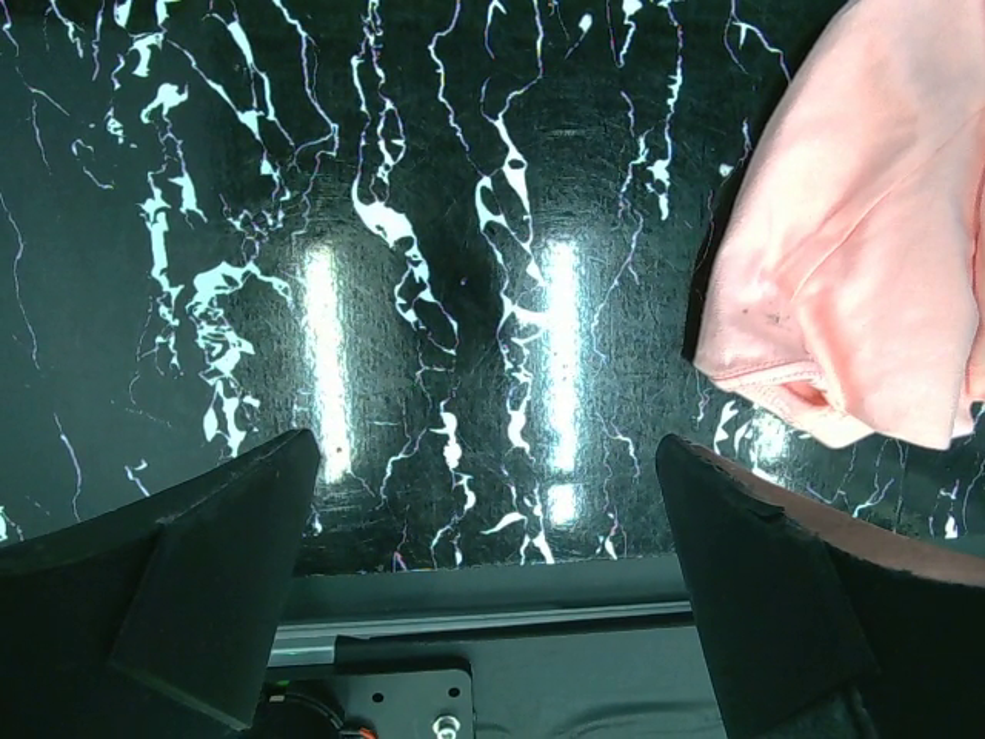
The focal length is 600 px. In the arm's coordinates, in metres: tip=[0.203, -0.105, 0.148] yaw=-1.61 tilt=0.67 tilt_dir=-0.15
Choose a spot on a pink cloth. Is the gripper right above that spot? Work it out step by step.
Pink cloth: at (842, 324)
Where the gripper would land: (464, 356)
Offset right in the image ≈ 0.170 m
Offset up in the image ≈ 0.019 m
Image right, in the arm's axes = (cos(yaw), sin(yaw)) = (cos(-1.61), sin(-1.61)) = (-0.039, -0.999)
Image up, in the arm's axes = (-sin(yaw), cos(yaw)) = (0.999, -0.039)
Move = offset right · image right + offset up · image up = 0.170 · (-0.039, -0.999) + 0.019 · (0.999, -0.039) = (0.012, -0.171) m
Target = tip + move = (0.203, -0.105) + (0.012, -0.171) = (0.215, -0.276) m
Length of the move = √(0.012² + (-0.171)²) = 0.171 m
Lined up (within 0.02 m)? 0.171 ≥ 0.02, so no
